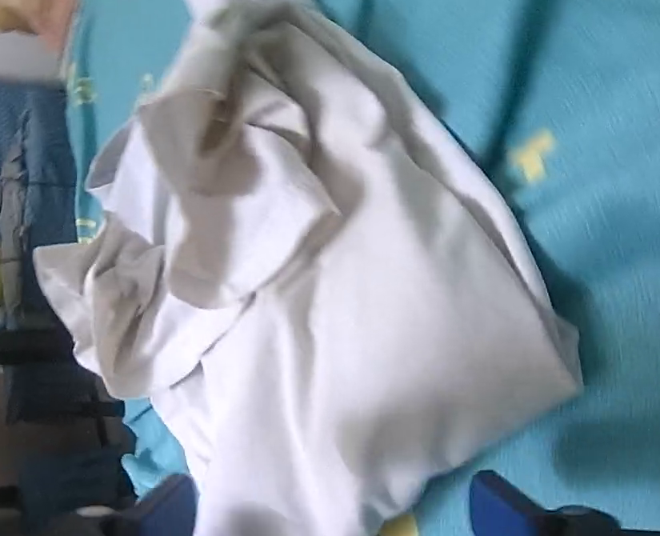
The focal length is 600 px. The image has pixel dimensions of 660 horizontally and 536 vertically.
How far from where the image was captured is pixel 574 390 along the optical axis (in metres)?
0.155

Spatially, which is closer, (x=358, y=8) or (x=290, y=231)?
(x=290, y=231)

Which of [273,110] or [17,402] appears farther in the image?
[17,402]

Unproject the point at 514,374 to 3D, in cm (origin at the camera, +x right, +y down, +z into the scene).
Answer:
(5.1, 2.9, 15.8)

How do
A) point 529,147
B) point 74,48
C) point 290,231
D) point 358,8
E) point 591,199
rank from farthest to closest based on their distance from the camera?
1. point 74,48
2. point 358,8
3. point 290,231
4. point 529,147
5. point 591,199

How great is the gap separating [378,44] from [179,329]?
0.158m

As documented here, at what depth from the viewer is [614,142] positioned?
157mm

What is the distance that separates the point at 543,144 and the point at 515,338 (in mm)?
64

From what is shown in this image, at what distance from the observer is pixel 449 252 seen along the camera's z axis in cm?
17.1

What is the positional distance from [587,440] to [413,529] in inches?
3.58

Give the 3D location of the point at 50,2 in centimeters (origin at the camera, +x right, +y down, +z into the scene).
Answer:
(-46.6, -46.6, 86.3)

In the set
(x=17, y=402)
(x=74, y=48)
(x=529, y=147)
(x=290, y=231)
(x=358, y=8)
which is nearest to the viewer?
(x=529, y=147)

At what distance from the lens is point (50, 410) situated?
138.3 cm

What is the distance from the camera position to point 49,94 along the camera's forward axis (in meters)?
1.256

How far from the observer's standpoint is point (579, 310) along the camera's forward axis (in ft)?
0.545

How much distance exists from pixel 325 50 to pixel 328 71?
14 millimetres

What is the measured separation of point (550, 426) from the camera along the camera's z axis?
172 mm

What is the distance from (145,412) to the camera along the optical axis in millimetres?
493

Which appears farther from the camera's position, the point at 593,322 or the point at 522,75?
the point at 522,75

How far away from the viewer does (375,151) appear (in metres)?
0.198

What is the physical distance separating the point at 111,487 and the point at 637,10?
4.547 ft

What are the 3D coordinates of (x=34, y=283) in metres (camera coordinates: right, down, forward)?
(-0.596, 0.018, 1.104)

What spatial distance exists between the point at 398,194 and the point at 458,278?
3.5 centimetres
